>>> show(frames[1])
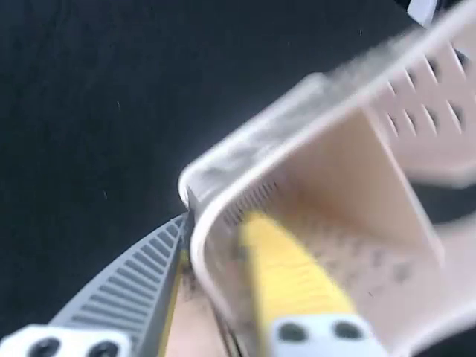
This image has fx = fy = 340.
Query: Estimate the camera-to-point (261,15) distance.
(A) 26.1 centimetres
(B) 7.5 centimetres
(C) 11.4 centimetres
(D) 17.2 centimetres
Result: A
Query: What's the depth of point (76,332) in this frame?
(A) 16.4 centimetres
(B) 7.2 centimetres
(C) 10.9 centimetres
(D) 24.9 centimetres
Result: B
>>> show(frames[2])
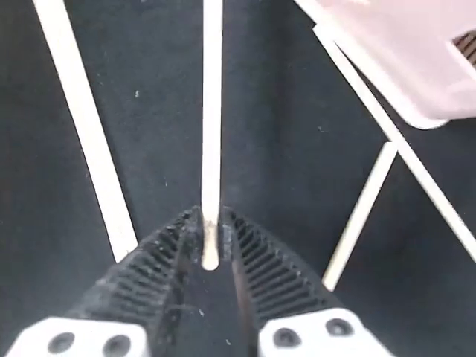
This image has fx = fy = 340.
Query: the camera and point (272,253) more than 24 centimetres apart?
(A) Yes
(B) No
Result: B
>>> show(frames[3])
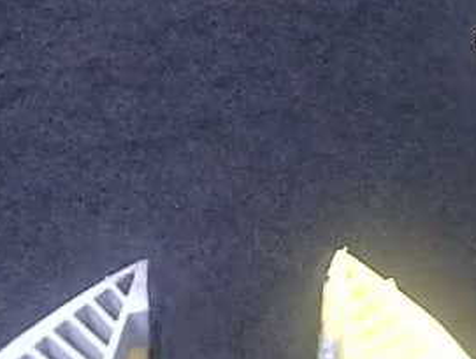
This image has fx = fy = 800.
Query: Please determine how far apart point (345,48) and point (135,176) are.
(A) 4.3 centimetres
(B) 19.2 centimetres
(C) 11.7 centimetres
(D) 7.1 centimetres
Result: D
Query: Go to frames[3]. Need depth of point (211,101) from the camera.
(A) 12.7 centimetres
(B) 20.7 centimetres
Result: B
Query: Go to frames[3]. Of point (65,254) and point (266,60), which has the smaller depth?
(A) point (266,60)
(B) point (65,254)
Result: B
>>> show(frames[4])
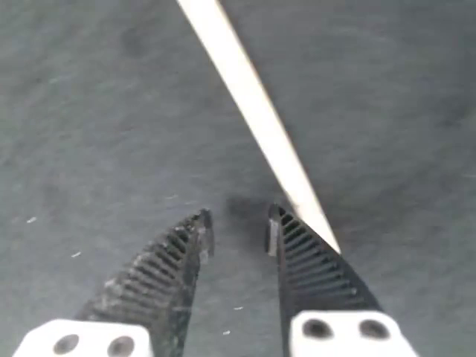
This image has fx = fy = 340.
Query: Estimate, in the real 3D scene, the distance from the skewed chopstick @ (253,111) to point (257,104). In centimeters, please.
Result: 0.3 centimetres
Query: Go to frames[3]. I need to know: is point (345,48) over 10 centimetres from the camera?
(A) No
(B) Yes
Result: B
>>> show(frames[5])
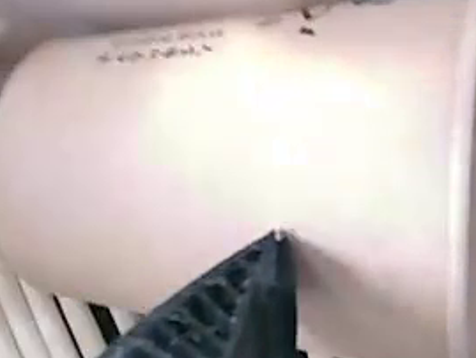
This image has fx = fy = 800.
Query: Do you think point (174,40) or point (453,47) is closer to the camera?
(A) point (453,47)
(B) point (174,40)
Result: A
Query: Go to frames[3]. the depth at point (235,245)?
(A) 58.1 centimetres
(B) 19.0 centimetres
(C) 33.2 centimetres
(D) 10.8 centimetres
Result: B
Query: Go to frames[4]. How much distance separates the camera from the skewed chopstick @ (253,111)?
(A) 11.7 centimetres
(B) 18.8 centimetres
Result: A
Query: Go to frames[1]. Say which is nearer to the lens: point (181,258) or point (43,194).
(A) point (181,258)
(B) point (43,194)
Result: A
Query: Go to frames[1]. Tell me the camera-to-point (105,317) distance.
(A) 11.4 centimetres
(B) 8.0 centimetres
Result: B
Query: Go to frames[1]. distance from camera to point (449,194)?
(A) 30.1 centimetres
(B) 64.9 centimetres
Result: A
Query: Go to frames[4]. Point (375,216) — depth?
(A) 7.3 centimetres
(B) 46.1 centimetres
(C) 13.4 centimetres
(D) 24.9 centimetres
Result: C
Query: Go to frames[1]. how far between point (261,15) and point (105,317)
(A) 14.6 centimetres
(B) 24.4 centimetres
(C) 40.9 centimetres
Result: B
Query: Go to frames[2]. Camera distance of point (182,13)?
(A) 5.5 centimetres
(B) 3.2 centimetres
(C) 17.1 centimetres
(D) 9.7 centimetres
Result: C
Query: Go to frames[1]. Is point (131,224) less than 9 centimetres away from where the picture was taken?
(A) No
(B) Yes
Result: A
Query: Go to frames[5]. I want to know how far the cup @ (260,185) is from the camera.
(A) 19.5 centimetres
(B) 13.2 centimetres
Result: B
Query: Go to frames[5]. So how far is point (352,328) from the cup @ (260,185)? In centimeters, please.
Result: 2.8 centimetres
